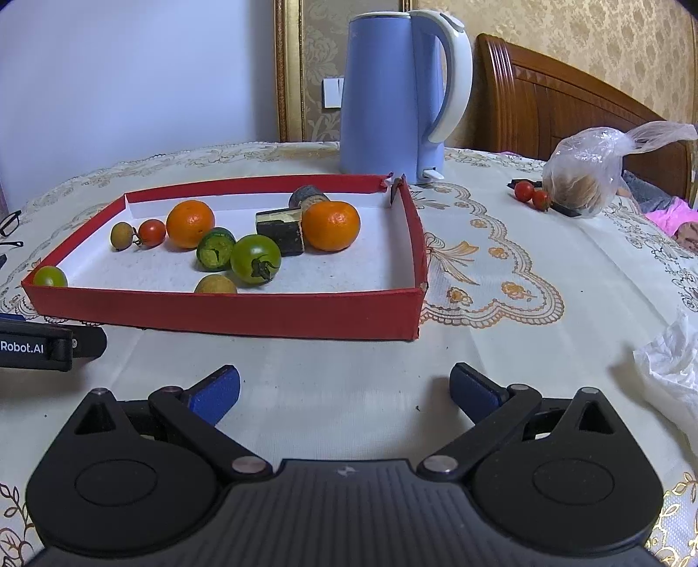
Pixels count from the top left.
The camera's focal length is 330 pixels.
Sliding a ruler held flat across the picture from its bottom edge upward, which of the blue kettle or the cut green fruit located at (214, 249) does the ruler reach first?
(A) the blue kettle (B) the cut green fruit
(B)

If the image were flipped left-to-right, on which side of the blue kettle would the cut green fruit located at (214, 249) be, right or left?
(A) right (B) left
(A)

In a nearest-first ordering of the blue kettle and the orange located at (330, 225) by distance from the camera, would placing the orange located at (330, 225) first be correct or wrong?
(A) wrong (B) correct
(B)

Would the cut green fruit located at (214, 249) need a longer hook than the blue kettle to pull it in to the camera?
(A) yes (B) no
(B)

Mirror this picture across its horizontal midline: is the plastic bag located at (583, 178) now left or right of centre?
(A) right (B) left
(A)

